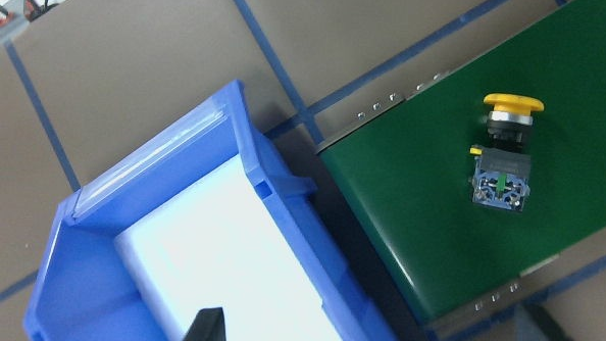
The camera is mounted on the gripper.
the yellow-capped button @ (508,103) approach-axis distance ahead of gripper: 18.4 centimetres
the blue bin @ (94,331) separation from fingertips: 28.5 centimetres
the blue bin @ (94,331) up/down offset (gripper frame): down by 10.2 centimetres
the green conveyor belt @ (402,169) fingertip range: 19.9 centimetres
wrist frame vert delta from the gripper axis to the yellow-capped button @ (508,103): up by 6.9 centimetres
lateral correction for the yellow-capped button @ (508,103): right
